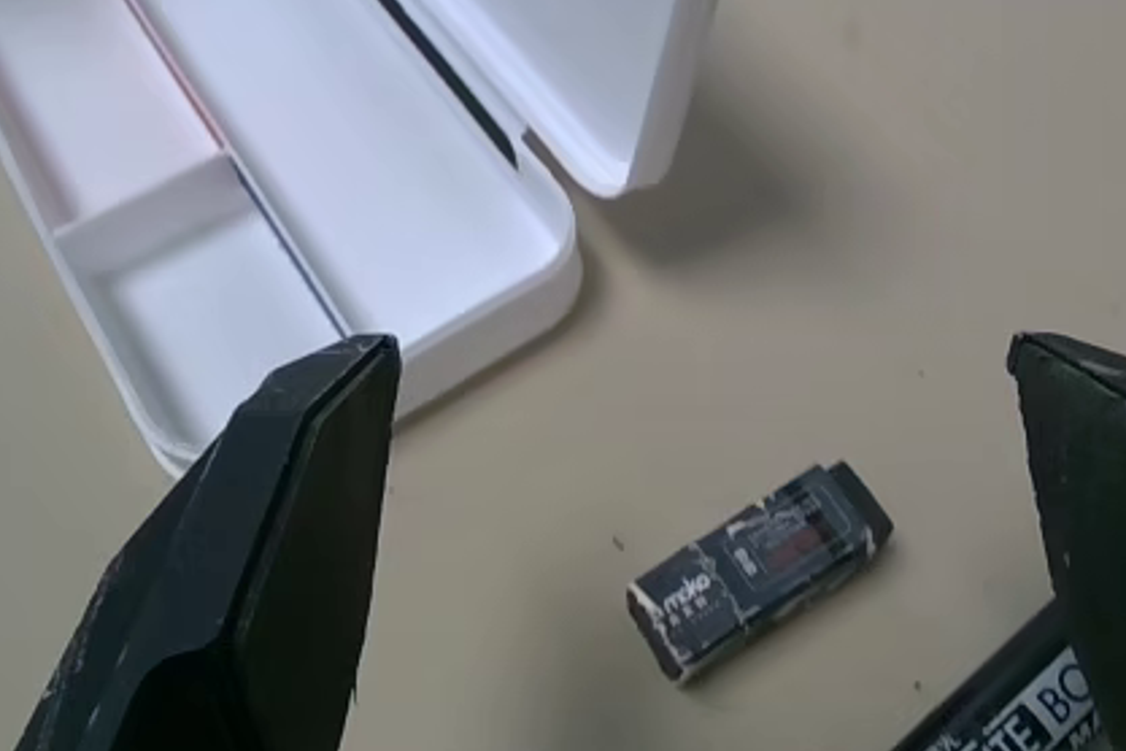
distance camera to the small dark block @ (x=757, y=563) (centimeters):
16.6
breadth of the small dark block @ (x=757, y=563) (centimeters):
1.6
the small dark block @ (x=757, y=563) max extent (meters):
0.043
